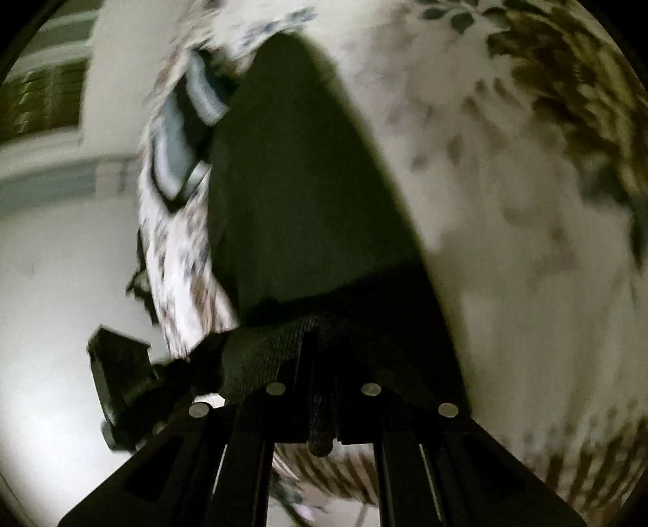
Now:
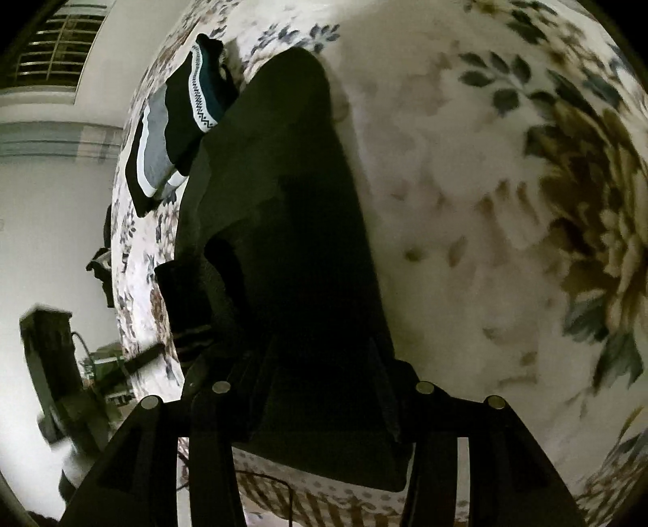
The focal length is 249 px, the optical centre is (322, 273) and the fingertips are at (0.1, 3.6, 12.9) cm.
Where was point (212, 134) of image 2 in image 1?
[221, 124]
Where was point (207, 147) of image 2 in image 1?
[220, 135]
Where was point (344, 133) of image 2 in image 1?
[336, 87]
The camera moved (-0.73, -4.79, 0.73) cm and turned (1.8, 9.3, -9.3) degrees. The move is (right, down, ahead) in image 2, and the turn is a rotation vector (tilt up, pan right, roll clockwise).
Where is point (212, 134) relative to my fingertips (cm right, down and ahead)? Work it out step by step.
In image 1: (221, 124)
Lens distortion: too large to triangulate
Estimated depth ≈ 24.1 cm
Right of the camera ≈ -13.1 cm
Down from the camera ≈ -16.5 cm
Offset = (right, down, depth) - fingertips = (-13.1, -16.5, 24.1) - (0.1, 3.6, 12.9) = (-13.2, -20.1, 11.2) cm
If I closed now, would that point be between the fingertips? no
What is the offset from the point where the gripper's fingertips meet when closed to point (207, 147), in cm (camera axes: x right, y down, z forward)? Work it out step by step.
In image 1: (220, 135)
Lens distortion: too large to triangulate
Estimated depth ≈ 24.5 cm
Right of the camera ≈ -13.5 cm
Down from the camera ≈ -14.9 cm
Offset = (right, down, depth) - fingertips = (-13.5, -14.9, 24.5) - (0.1, 3.6, 12.9) = (-13.6, -18.5, 11.6) cm
If I closed now, would that point be between the fingertips? no
